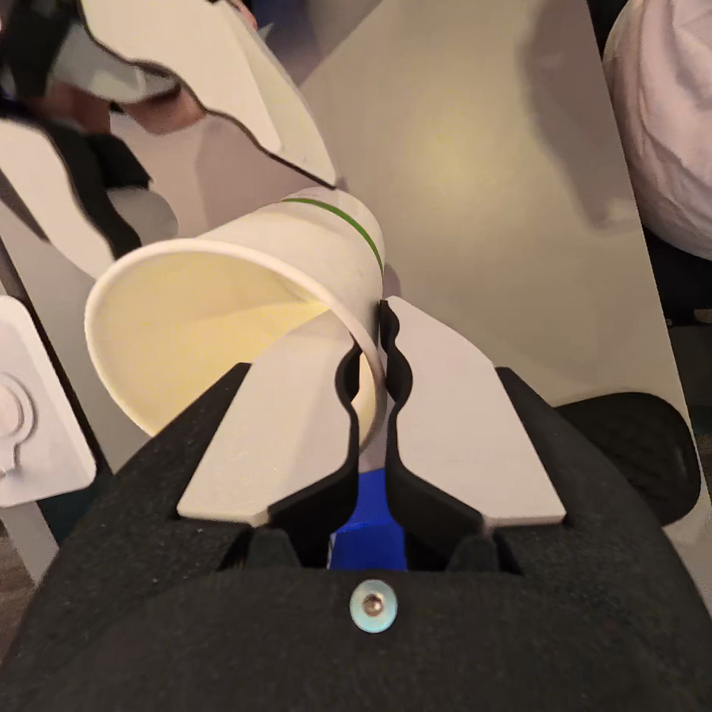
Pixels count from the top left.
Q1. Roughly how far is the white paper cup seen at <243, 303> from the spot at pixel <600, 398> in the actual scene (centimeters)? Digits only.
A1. 32.1

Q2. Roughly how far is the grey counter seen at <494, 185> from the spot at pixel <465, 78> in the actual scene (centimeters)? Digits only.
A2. 8.7

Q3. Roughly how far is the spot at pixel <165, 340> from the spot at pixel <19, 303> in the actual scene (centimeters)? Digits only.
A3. 41.9

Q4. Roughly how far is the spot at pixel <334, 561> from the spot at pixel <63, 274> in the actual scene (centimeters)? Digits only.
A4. 38.7

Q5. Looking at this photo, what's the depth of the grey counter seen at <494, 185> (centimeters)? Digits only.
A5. 31.6

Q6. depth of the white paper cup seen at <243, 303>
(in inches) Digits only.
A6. 6.0

